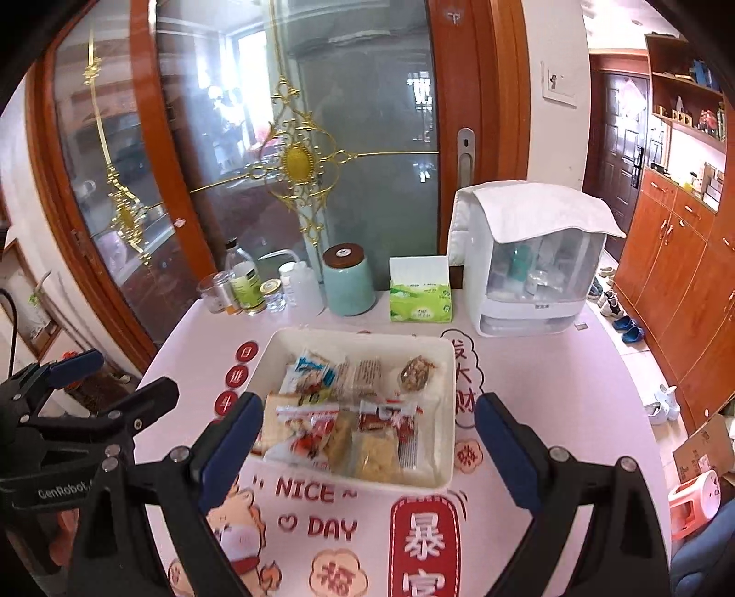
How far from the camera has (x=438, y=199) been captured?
0.56m

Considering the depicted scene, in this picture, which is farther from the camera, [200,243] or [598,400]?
[200,243]

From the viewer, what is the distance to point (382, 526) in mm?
304

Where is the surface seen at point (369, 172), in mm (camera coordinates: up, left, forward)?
(296, -2, 525)

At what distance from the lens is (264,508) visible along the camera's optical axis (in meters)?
0.33

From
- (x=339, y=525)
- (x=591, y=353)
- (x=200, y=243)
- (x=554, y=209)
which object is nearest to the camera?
(x=339, y=525)

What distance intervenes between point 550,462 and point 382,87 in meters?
0.58

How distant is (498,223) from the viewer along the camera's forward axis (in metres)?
0.36

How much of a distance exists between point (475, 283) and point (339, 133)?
15.62 inches

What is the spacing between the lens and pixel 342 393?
0.41m

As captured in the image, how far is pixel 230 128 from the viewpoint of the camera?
0.45m

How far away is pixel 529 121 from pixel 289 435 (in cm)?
67.8

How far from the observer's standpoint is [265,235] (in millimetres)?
634

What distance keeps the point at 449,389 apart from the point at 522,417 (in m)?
0.15

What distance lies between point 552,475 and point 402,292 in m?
0.51

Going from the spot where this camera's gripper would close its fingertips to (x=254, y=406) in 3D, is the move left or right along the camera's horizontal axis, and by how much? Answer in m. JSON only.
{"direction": "left", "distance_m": 0.046}

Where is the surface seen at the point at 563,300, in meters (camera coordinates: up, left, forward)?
(0.029, -0.362, 0.431)

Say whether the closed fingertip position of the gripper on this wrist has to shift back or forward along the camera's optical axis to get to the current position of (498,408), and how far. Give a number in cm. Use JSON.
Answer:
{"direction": "back", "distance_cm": 3.3}

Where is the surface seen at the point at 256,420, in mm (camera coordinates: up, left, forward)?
(-42, 45, 101)

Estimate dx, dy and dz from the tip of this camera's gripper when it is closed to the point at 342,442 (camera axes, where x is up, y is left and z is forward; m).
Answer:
(-0.143, 0.038, 0.243)

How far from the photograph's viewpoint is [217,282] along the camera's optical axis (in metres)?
0.61

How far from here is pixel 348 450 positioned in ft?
1.24

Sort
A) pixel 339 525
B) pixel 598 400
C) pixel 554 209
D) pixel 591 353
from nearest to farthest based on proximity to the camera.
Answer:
pixel 339 525
pixel 554 209
pixel 598 400
pixel 591 353

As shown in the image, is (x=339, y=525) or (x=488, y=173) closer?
(x=339, y=525)

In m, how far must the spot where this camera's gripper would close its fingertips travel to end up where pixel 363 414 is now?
0.27

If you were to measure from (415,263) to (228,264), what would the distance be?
42.5 centimetres

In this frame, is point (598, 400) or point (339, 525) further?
point (598, 400)
